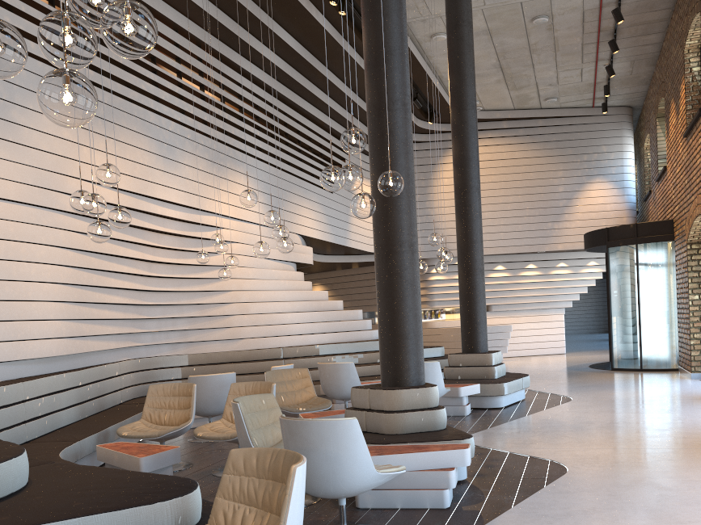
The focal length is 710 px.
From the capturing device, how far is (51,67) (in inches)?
287

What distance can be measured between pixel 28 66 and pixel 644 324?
431 inches

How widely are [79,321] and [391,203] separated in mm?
3763

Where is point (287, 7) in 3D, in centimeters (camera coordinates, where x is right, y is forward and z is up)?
(-89, 1067, 360)

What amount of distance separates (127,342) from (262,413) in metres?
4.44

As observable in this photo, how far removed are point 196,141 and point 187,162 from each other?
0.41 meters

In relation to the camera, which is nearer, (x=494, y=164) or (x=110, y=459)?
(x=110, y=459)

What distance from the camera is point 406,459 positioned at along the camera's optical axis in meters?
4.69

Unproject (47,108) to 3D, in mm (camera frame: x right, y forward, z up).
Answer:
(-874, 2135, 439)

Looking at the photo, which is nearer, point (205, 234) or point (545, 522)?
point (545, 522)

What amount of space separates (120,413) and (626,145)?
1449 cm

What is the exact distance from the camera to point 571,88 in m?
16.4

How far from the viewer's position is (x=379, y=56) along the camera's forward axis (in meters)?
6.02

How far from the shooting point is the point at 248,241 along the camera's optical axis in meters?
11.2

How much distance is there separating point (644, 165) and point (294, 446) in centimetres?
1661

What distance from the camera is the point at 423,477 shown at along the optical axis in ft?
15.3

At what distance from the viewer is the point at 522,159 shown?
1808 cm

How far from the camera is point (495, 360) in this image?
32.1 ft

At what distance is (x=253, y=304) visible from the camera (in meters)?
10.8

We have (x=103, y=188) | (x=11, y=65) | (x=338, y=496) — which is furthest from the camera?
(x=103, y=188)

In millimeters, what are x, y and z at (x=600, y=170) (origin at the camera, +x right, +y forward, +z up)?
(6169, 17896, 2243)

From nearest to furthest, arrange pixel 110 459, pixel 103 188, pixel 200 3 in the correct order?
pixel 110 459 < pixel 103 188 < pixel 200 3

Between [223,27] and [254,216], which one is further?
[254,216]
